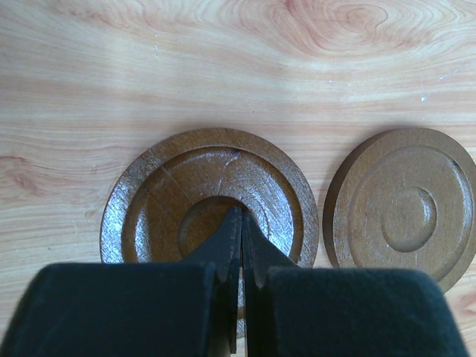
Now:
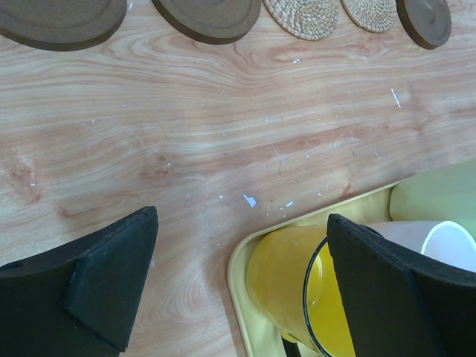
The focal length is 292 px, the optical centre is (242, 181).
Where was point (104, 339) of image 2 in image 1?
on the gripper
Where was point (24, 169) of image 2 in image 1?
out of view
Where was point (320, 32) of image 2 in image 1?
out of view
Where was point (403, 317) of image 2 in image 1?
on the gripper
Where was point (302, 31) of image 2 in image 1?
out of view
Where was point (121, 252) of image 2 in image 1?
on the gripper
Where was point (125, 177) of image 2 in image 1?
out of view
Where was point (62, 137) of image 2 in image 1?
out of view
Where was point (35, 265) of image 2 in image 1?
on the gripper
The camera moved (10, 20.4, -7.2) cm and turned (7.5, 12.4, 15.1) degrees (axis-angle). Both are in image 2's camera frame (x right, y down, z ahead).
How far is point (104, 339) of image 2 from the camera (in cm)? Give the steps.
Same point in image 1: it moves with the camera, so can't triangulate
Depth ≈ 9.5 cm
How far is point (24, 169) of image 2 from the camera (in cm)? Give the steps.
Same point in image 1: out of view, so can't triangulate
Depth ≈ 19.0 cm
